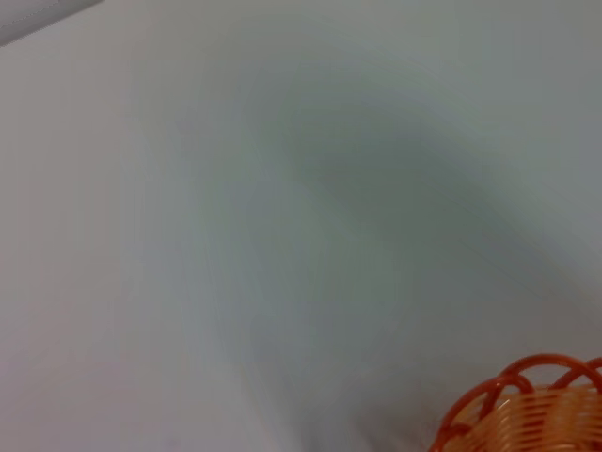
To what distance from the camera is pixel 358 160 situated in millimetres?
279

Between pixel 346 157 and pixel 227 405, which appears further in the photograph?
pixel 346 157

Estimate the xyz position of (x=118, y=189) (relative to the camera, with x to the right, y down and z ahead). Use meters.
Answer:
(-0.081, -0.018, 0.264)

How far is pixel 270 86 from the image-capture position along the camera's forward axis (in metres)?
0.30

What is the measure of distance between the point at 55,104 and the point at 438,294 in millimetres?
209

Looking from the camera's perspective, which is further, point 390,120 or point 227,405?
point 390,120

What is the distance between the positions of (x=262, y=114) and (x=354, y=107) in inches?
1.86

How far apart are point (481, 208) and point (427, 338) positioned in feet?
0.23

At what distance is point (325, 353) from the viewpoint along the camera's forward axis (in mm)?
233

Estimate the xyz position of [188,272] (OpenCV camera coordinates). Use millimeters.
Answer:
(-46, 19, 247)

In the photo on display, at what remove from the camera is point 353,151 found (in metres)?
0.28

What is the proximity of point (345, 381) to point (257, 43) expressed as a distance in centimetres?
18.6

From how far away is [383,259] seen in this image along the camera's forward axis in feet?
0.84

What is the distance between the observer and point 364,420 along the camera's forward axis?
22.2 cm

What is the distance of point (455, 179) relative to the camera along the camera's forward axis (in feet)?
0.91

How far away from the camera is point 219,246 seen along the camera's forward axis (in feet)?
0.83

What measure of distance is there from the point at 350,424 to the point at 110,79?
8.07 inches

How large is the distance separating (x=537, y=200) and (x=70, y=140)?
226 mm

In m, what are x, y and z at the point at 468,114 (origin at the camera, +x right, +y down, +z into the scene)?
(0.090, -0.059, 0.297)

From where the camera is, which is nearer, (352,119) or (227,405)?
(227,405)

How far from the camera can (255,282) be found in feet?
0.81
